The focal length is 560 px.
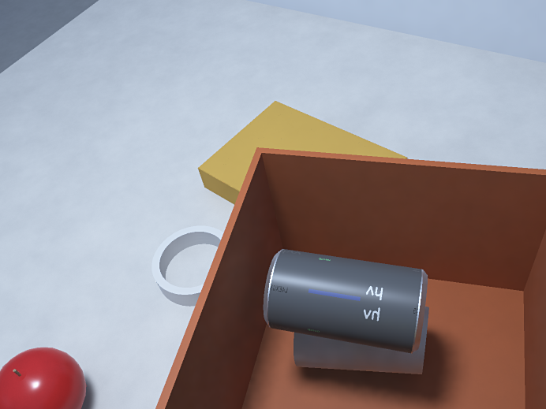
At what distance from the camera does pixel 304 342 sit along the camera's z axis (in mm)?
487

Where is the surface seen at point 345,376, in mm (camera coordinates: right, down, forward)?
(69, 163, 530)

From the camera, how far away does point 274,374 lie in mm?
542

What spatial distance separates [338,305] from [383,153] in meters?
0.292

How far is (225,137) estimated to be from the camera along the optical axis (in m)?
0.784

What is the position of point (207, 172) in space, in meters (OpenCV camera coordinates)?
(-0.080, -0.040, 0.690)

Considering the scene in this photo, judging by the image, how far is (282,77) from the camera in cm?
85.5

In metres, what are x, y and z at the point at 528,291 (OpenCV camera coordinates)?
(0.244, 0.084, 0.536)

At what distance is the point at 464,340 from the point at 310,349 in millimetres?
158

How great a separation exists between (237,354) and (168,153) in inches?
14.45

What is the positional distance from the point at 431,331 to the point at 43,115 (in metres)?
0.665

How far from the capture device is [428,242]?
1.775 feet

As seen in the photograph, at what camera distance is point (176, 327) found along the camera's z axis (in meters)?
0.596

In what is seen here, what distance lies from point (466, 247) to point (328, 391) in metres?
0.188

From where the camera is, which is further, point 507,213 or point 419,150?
point 419,150

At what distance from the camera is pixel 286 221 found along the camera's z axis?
57.3 cm

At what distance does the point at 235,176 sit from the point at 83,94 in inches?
14.60

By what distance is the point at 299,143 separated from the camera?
699 millimetres

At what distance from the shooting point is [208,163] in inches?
27.56
